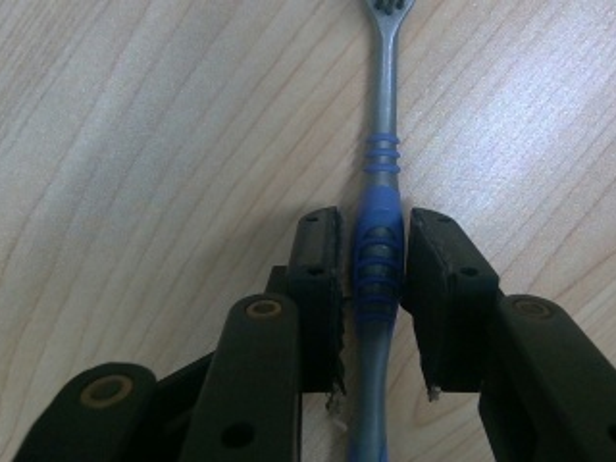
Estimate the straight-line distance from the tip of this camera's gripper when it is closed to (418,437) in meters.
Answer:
0.06

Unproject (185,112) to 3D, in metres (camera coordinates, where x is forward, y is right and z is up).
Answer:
(0.103, -0.029, 0.029)

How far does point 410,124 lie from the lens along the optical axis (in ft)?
0.34

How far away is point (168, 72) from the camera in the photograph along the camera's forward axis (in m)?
0.10

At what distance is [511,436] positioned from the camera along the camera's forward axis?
6.2 centimetres

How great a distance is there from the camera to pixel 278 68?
10.1 centimetres

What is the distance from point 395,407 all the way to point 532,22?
108 millimetres

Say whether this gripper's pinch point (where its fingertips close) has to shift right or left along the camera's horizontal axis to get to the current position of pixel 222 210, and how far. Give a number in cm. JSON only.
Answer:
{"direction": "left", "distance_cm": 3.9}

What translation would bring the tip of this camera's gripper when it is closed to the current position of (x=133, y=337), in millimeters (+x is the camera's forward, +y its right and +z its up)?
(3, -64, -21)

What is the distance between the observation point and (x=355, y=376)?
0.10 m

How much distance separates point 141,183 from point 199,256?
2.3 centimetres

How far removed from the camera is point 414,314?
87mm

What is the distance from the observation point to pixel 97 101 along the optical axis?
103 millimetres

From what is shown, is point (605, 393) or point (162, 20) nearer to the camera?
point (605, 393)

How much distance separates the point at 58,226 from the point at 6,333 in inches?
1.34

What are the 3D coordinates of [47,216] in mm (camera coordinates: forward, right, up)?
(109, -66, 4)

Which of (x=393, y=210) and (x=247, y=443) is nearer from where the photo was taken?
(x=247, y=443)

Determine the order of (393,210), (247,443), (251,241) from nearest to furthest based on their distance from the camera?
(247,443), (393,210), (251,241)

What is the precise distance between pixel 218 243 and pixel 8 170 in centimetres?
5.4

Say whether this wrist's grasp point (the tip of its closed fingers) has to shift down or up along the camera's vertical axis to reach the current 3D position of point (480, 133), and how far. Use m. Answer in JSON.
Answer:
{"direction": "up", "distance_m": 0.032}

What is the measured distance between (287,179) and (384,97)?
0.03 meters

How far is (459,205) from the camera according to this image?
0.11 m

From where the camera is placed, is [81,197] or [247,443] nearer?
[247,443]

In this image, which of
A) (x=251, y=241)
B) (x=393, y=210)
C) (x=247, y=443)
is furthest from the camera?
(x=251, y=241)

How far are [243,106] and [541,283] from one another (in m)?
0.09

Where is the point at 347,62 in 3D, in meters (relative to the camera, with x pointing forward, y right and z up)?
(0.100, 0.010, 0.040)

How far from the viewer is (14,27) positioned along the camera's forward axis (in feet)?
0.33
